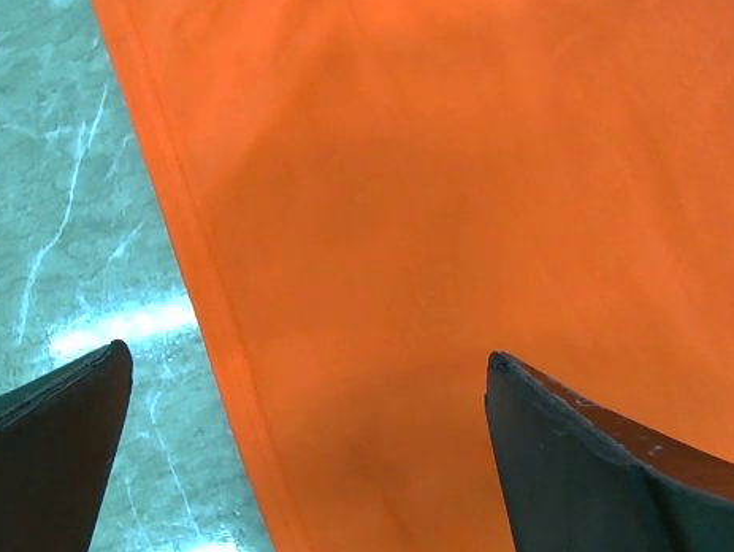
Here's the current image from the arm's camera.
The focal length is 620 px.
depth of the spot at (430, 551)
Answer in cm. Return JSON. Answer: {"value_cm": 28.9}
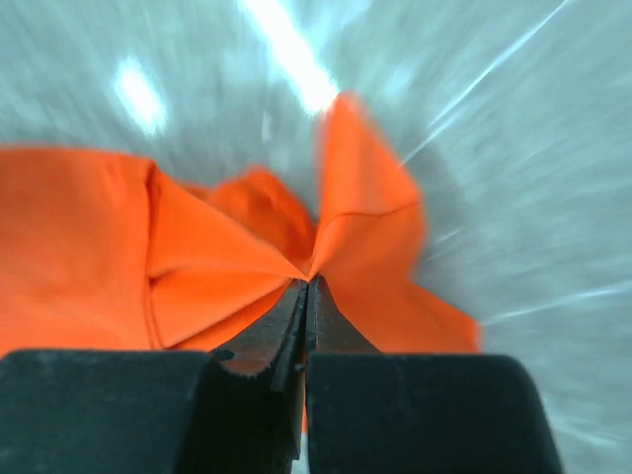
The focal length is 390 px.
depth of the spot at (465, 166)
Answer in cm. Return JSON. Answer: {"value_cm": 28.5}
